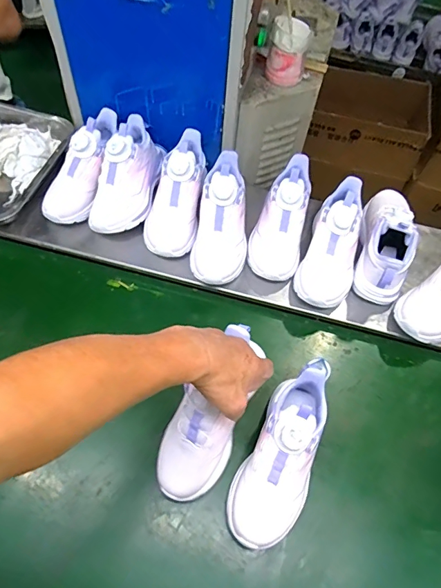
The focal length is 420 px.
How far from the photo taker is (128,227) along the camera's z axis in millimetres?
700

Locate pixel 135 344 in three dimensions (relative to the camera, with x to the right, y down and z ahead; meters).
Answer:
(-0.069, 0.041, 0.342)

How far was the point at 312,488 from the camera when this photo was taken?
56.0cm

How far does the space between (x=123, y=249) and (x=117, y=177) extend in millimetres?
119

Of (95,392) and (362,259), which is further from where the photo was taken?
(362,259)

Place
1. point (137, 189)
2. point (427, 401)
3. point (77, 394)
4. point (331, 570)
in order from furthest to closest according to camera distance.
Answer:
point (137, 189) > point (427, 401) > point (331, 570) > point (77, 394)

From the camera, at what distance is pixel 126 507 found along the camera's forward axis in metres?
0.540

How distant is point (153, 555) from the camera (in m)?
0.518

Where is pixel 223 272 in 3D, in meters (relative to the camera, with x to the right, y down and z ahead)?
(0.005, -0.034, 0.658)

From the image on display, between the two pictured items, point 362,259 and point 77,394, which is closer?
point 77,394

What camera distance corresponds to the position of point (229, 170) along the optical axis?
65.2 cm

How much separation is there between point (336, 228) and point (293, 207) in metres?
0.074

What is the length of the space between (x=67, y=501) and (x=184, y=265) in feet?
1.250

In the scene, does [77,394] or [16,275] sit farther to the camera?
[16,275]

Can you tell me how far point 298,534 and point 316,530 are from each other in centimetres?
2.5

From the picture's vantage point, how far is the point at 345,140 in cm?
139.2

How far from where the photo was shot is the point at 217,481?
0.546 m

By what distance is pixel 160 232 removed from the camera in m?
0.680

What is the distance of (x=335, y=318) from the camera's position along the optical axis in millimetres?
688

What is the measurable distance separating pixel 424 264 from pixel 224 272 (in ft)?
1.165

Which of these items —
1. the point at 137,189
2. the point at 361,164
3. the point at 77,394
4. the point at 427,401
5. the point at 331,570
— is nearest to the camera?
the point at 77,394

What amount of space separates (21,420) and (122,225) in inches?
19.00

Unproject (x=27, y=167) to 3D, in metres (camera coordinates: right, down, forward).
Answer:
(-0.349, -0.228, 0.766)
